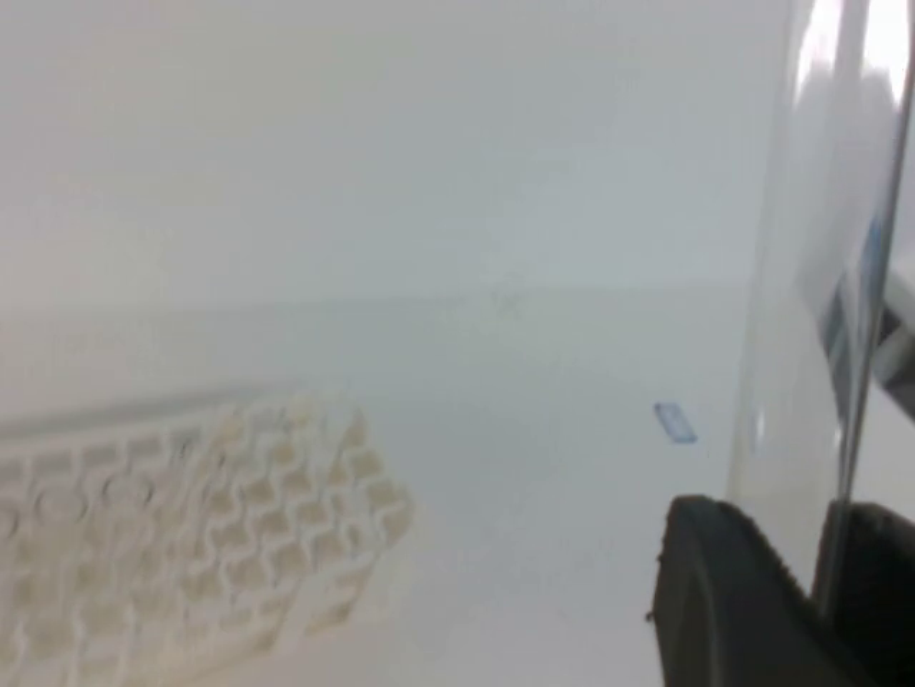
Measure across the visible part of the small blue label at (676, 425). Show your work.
True size ≈ 4.0 cm
Edge pixels: (662, 403), (687, 443)
Size in pixels = √((687 - 662)² + (443 - 403)²) = 47 px
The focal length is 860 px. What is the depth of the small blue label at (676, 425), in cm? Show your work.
Depth = focal length · true size / size in pixels = 860 · 4.0 / 47 = 73.2 cm
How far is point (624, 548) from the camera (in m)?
0.564
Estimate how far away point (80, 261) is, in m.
0.514
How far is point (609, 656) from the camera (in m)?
0.492
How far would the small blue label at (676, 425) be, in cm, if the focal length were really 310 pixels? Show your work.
Depth = focal length · true size / size in pixels = 310 · 4.0 / 47 = 26.4 cm
